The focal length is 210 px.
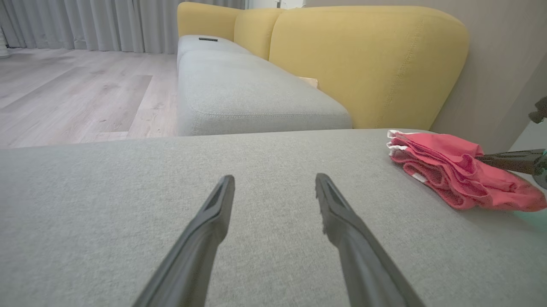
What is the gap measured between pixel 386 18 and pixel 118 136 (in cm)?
123.1

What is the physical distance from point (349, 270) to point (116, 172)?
276 mm

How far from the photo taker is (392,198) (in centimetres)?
26.3

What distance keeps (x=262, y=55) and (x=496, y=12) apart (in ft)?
4.319

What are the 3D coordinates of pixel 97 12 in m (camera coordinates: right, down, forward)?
(-2.261, -1.940, 2.518)

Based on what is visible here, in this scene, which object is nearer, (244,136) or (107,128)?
(244,136)

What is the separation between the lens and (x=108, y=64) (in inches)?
84.98

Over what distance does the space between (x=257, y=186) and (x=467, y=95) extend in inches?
34.18

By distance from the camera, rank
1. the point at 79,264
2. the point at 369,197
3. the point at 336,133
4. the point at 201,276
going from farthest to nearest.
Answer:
the point at 336,133 → the point at 369,197 → the point at 79,264 → the point at 201,276

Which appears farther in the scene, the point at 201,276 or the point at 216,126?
the point at 216,126

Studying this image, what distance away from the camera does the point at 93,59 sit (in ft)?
7.499

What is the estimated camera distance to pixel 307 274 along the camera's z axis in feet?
0.556

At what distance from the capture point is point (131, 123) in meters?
1.135

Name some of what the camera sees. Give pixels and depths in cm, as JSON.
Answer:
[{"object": "yellow backrest", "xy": [367, 63], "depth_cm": 70.7}]

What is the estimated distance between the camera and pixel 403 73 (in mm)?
622

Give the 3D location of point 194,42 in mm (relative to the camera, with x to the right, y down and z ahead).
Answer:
(-607, -922, 1573)

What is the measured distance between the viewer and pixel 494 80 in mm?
629

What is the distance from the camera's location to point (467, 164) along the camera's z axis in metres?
0.264
